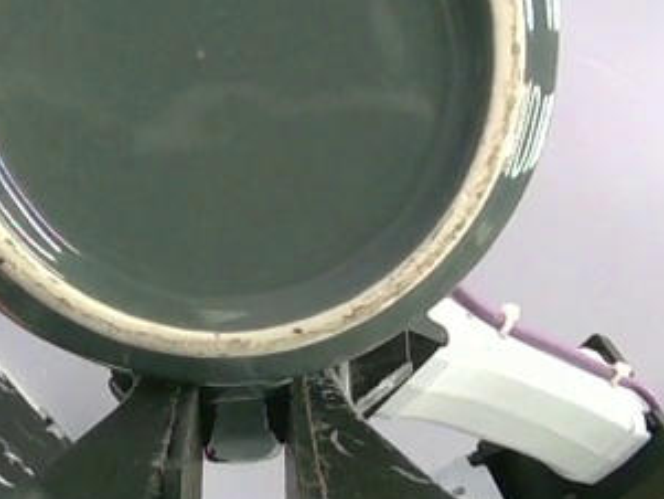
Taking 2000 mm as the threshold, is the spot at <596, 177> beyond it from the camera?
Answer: No.
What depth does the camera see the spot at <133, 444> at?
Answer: 94 mm.
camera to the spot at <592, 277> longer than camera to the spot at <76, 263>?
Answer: Yes.
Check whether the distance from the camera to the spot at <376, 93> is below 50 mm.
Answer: No.
